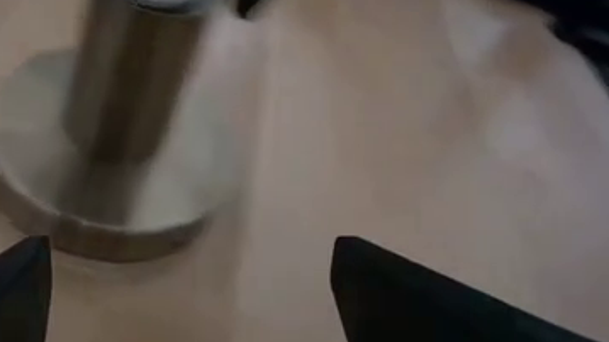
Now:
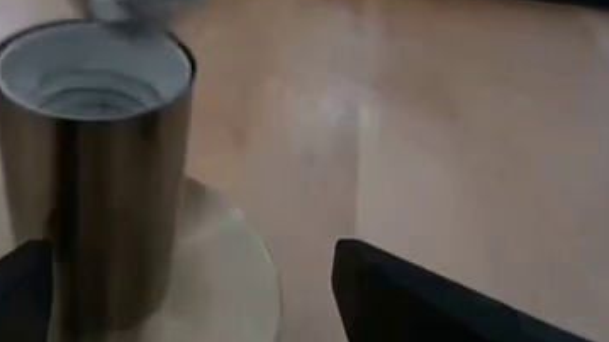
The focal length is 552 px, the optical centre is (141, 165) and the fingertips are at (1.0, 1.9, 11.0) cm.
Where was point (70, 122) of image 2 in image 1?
[143, 15]
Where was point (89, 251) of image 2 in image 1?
[119, 107]
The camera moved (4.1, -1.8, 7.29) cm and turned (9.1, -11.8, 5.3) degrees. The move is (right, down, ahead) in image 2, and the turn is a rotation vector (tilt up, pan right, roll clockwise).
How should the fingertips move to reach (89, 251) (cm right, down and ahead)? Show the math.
In image 1: (119, 107)
Lens distortion: small
Without the rotation = (119, 107) rotated by (-9.1, 11.8, -5.3) degrees = (232, 192)
Disparity in x = 232 − 89 = 143 px
Pixels from centre = 232 − 141 = 91 px
Depth = (focal length × move right − pixels from centre × move ahead) / disparity = (552 × 4.1 − 91 × 7.29) / 143 = (2263.2 − 663.39) / 143 = 1599.81 / 143 = 11.2 cm
Right of the camera = (x − centre x) × depth / focal length = (89 − 141) × 11.2 / 552 = -1.1 cm
Down from the camera = (y − centre y) × depth / focal length = (251 − 165) × 11.2 / 552 = 1.7 cm
Offset = (right, down, depth) − fingertips = (-1.1, 1.7, 11.2) − (1.0, 1.9, 11.0) = (-2.1, -0.2, 0.2) cm
Is that point where the fingertips would close? maybe
